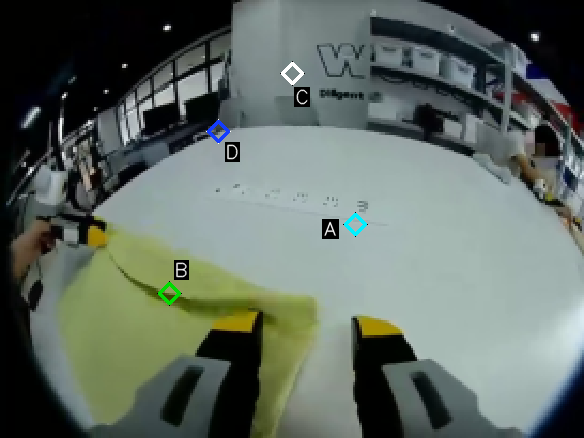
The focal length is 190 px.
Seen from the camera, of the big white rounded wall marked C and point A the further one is the big white rounded wall marked C.
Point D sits 172.6 cm from the camera.
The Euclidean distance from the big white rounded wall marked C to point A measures 244.6 cm.
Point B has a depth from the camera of 14.1 cm.
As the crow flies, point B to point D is 205.2 cm.
